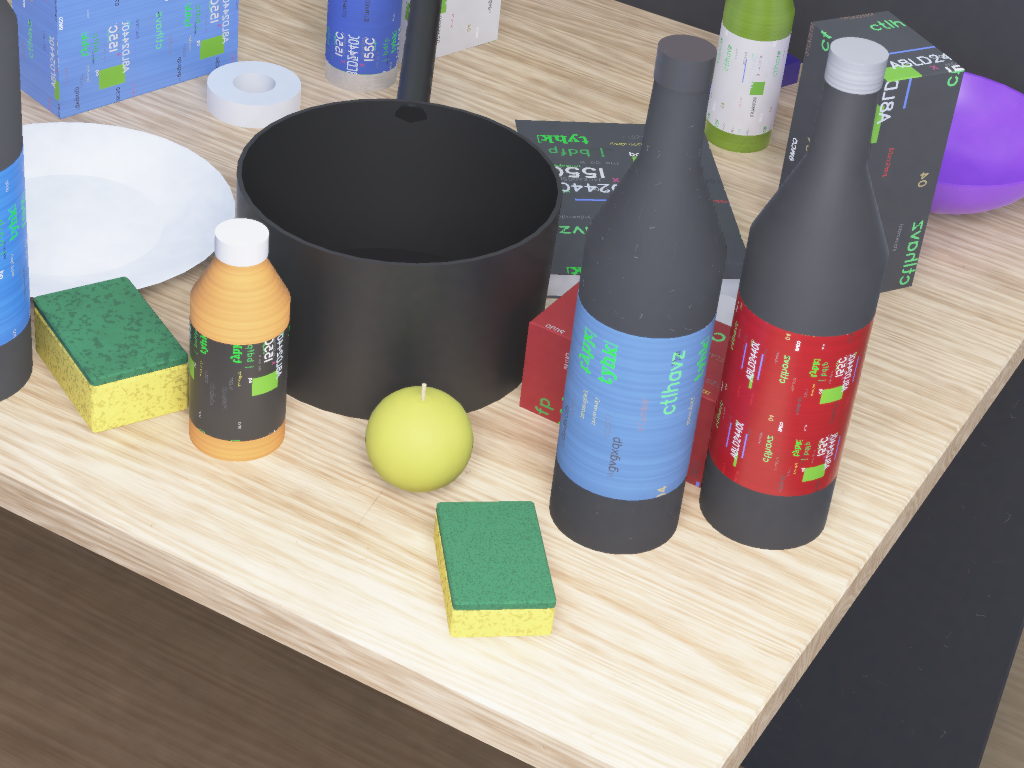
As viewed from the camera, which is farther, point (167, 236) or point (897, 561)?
point (897, 561)

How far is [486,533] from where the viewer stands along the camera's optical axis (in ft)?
3.840

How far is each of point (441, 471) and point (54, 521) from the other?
0.734 feet

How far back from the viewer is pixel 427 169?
55.30 inches

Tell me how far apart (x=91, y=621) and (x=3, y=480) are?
3.707 feet

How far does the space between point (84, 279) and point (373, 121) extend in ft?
0.699

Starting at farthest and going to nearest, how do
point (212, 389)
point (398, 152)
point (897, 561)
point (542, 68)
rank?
point (897, 561)
point (542, 68)
point (398, 152)
point (212, 389)

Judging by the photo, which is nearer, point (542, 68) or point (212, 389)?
point (212, 389)

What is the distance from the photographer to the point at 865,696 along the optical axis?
210.1 centimetres

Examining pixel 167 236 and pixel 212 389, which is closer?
pixel 212 389

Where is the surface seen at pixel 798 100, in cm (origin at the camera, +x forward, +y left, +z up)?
(143.9, -19.4, 19.2)

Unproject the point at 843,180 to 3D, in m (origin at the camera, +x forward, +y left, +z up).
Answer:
(1.105, -0.173, 0.106)

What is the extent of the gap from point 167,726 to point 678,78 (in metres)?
1.328

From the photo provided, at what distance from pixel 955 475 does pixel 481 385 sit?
0.758m

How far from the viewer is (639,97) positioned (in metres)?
1.661

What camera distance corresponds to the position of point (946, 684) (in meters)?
2.042

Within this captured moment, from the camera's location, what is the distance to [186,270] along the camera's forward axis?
1.368 m

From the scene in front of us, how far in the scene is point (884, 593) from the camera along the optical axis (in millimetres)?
2027

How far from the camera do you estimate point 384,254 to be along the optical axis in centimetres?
143.3

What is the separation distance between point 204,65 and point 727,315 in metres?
0.481

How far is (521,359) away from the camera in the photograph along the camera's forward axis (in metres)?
1.318

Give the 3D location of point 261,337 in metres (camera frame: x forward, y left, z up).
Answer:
(1.196, 0.141, 0.026)

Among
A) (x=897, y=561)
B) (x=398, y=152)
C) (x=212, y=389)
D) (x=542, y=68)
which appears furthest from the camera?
(x=897, y=561)
